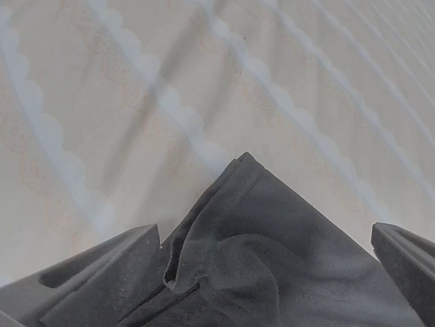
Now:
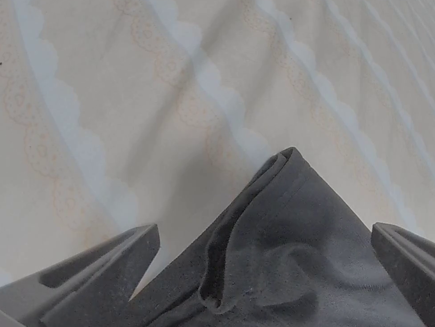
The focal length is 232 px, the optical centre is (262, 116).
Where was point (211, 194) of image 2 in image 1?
[177, 200]
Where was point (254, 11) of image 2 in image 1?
[210, 36]
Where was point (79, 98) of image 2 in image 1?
[62, 127]
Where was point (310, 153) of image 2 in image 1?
[268, 157]
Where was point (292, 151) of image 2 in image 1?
[245, 155]
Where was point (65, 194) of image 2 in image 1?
[55, 206]
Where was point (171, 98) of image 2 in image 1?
[137, 120]
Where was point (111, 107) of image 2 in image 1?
[88, 132]
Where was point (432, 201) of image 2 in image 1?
[409, 192]
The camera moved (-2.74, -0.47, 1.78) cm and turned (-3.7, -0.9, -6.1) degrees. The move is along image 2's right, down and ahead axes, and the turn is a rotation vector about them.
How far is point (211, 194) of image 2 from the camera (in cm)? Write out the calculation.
Same point in image 1: (177, 200)
Lens distortion: too large to triangulate
Estimated depth ≈ 11.7 cm
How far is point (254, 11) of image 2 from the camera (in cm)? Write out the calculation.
Same point in image 1: (210, 36)
Lens distortion: too large to triangulate
Estimated depth ≈ 16.5 cm
